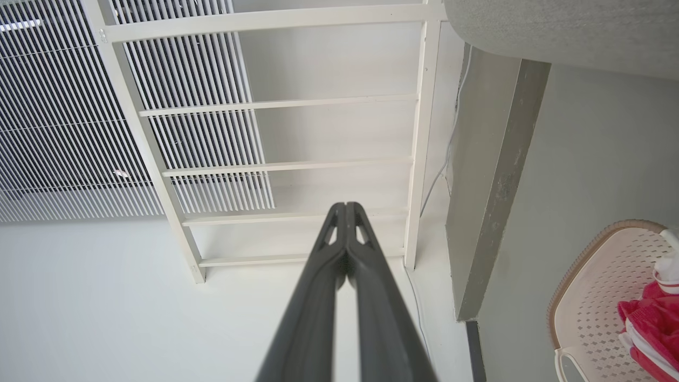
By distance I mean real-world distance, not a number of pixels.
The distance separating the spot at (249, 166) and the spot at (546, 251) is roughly 84.5 cm.
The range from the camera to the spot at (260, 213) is 98.1 cm.
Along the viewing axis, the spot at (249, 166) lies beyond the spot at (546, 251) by 21.9 cm.
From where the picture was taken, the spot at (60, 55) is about 76.3 cm away.
